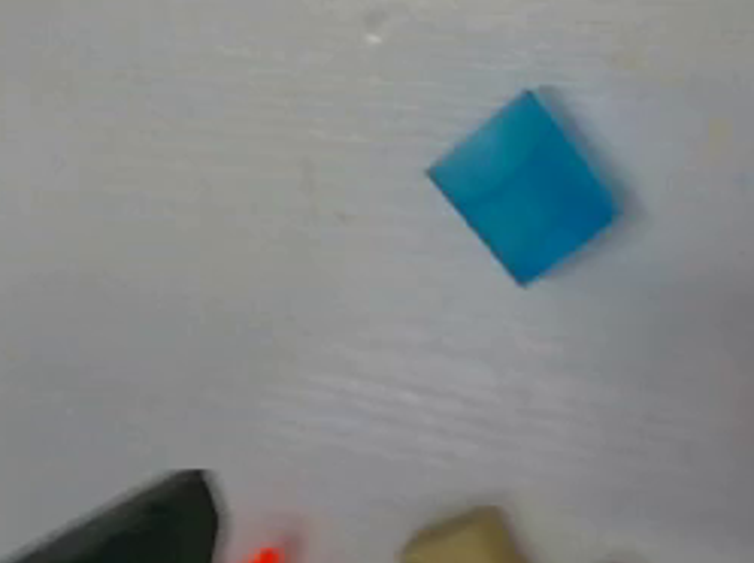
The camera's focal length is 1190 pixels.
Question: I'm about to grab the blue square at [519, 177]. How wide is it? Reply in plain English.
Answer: Around 26 mm across.

